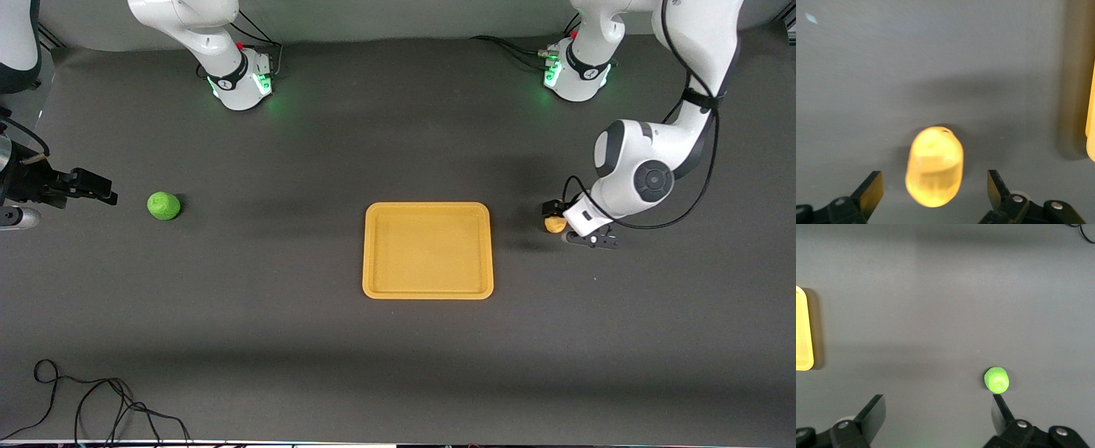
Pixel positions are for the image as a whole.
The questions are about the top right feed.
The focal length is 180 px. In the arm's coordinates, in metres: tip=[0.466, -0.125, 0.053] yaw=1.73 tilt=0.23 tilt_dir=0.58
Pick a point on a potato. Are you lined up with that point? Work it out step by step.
Potato: pixel (935, 166)
Spot straight below the gripper: (935, 172)
Gap right in the image ~ 0.001 m
Gap up in the image ~ 0.005 m
Image right, in the arm's axes = (cos(yaw), sin(yaw)) = (cos(1.73), sin(1.73)) = (-0.159, 0.987)
Image up, in the arm's axes = (-sin(yaw), cos(yaw)) = (-0.987, -0.159)
Move = gap right * image right + gap up * image up = 0.001 * (-0.159, 0.987) + 0.005 * (-0.987, -0.159) = (-0.005, 0.000) m
Target = tip + move = (0.466, -0.125) + (-0.005, 0.000) = (0.461, -0.125) m
Length of the move = sqrt((-0.005)**2 + 0.000**2) = 0.005 m
Lined up (within 0.02 m)? 0.005 < 0.02, so yes
